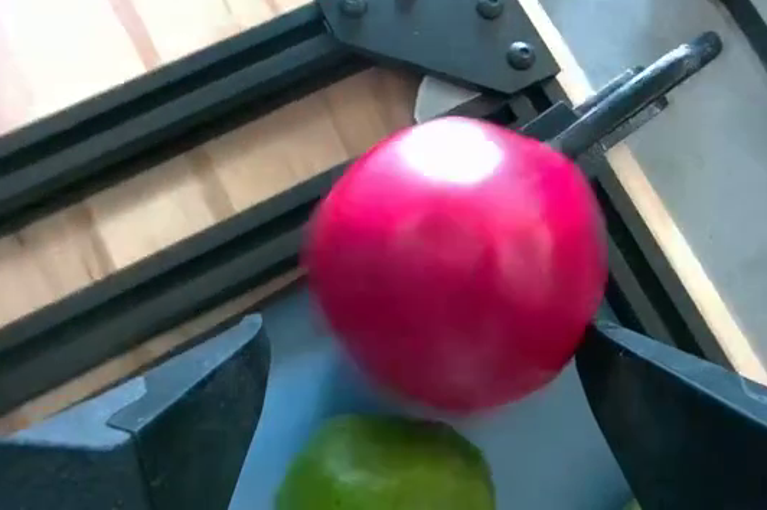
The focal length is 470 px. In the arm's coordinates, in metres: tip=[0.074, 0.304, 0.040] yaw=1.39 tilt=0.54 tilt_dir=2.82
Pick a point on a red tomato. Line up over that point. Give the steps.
Red tomato: at (457, 265)
Spot straight below the gripper: (424, 337)
Gap right in the image ≈ 0.001 m
Gap up in the image ≈ 0.012 m
Image right, in the arm's axes = (cos(yaw), sin(yaw)) = (cos(1.39), sin(1.39)) = (0.180, 0.984)
Image up, in the arm's axes = (-sin(yaw), cos(yaw)) = (-0.984, 0.180)
Move = gap right · image right + gap up · image up = 0.001 · (0.180, 0.984) + 0.012 · (-0.984, 0.180) = (-0.012, 0.003) m
New position = tip + move = (0.074, 0.304) + (-0.012, 0.003) = (0.062, 0.307) m
Distance to move = √((-0.012)² + 0.003²) = 0.012 m
Lined up already (within 0.02 m)? 0.012 < 0.02, so yes
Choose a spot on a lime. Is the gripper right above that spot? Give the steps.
Lime: at (385, 460)
Spot straight below the gripper: (424, 337)
Gap right in the image ≈ -0.010 m
Gap up in the image ≈ -0.026 m
Image right, in the arm's axes = (cos(yaw), sin(yaw)) = (cos(1.39), sin(1.39)) = (0.180, 0.984)
Image up, in the arm's axes = (-sin(yaw), cos(yaw)) = (-0.984, 0.180)
Move = gap right · image right + gap up · image up = -0.010 · (0.180, 0.984) + (-0.026) · (-0.984, 0.180) = (0.024, -0.015) m
New position = tip + move = (0.074, 0.304) + (0.024, -0.015) = (0.098, 0.289) m
Distance to move = √(0.024² + (-0.015)²) = 0.028 m
Lined up (within 0.02 m)? 0.028 ≥ 0.02, so no
